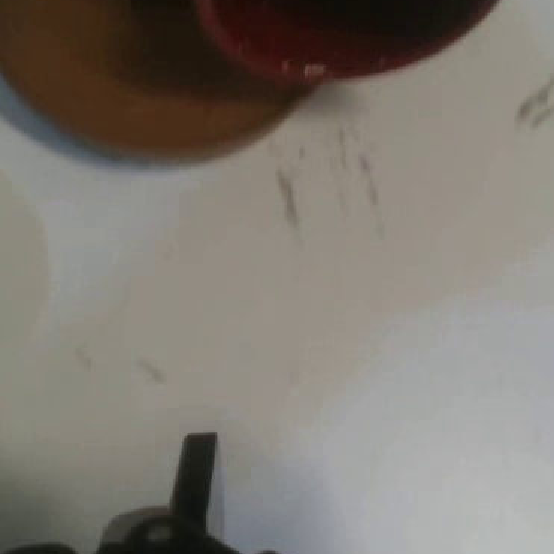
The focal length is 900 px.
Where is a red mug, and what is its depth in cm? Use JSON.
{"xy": [305, 12], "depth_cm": 32.2}
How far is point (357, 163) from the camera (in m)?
0.35
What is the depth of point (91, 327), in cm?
31.9
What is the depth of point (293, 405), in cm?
32.1
